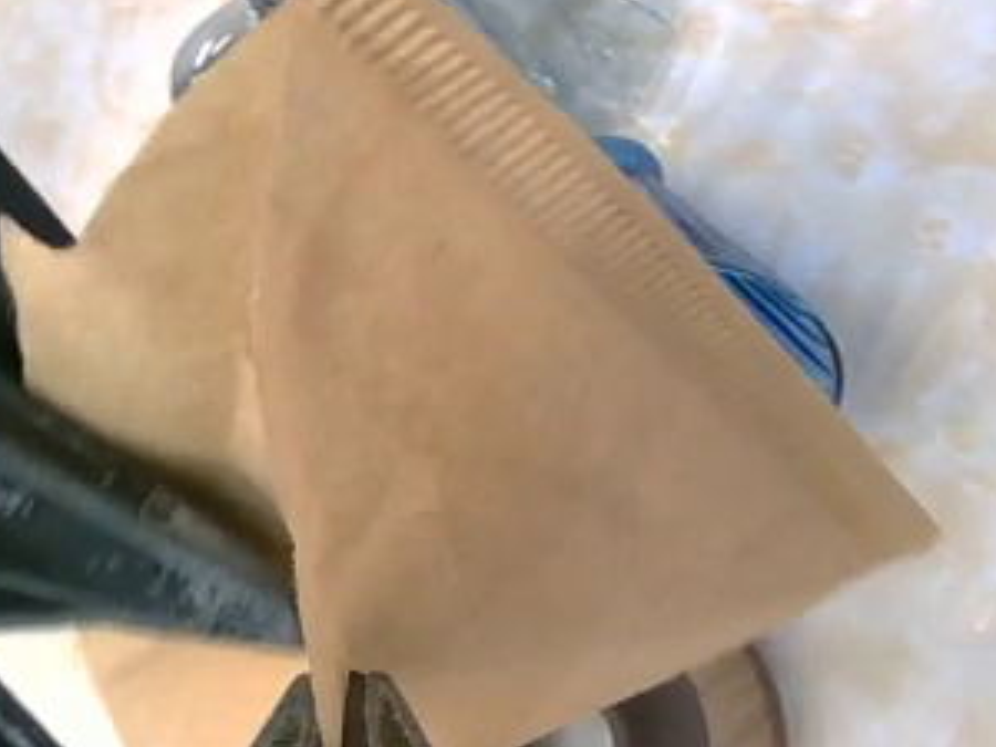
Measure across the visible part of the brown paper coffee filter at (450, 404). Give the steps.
Actual span: about 5.3 cm
Opposite edges: (293, 544), (663, 216)
Apparent span = sqrt((663 - 293)^2 + (544 - 216)^2) = 494 px
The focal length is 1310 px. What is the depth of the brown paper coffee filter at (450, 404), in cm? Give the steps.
Depth = focal length * actual span / apparent span = 1310 * 5.3 / 494 = 14.1 cm
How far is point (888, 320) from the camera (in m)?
0.315
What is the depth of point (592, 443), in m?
0.145
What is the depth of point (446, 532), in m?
0.142
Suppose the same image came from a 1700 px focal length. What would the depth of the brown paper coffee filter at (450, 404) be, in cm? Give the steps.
Depth = focal length * actual span / apparent span = 1700 * 5.3 / 494 = 18.2 cm
